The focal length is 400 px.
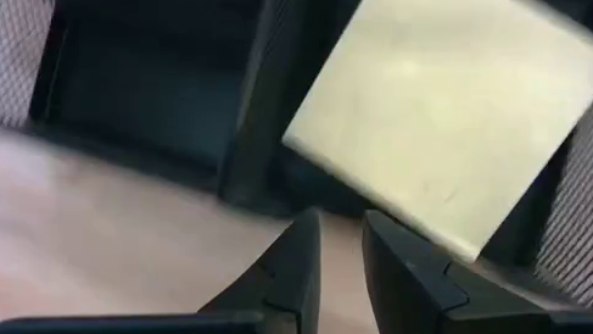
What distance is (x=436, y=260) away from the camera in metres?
0.076

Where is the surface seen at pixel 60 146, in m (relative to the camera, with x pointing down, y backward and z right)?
(-0.009, -0.175, -0.102)

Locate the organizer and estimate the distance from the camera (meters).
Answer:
(168, 88), 0.167 meters

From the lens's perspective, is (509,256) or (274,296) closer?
(274,296)

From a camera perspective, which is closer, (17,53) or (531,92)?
(531,92)

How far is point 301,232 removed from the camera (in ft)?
0.293

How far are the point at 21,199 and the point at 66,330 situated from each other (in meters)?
0.178

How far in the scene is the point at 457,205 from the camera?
0.473 feet

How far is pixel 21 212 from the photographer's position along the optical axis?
0.594 feet

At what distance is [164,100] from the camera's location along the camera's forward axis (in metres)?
0.168

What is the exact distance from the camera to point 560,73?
0.447 feet

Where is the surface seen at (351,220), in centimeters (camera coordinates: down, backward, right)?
(2.1, -15.6, 2.2)

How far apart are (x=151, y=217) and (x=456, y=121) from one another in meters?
0.128

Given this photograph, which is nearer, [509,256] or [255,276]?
[255,276]

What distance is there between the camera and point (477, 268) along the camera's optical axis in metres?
0.146

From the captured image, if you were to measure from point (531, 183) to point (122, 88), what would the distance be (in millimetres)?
168

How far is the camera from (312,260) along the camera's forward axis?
0.250 ft

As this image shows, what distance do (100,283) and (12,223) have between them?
5.0 cm
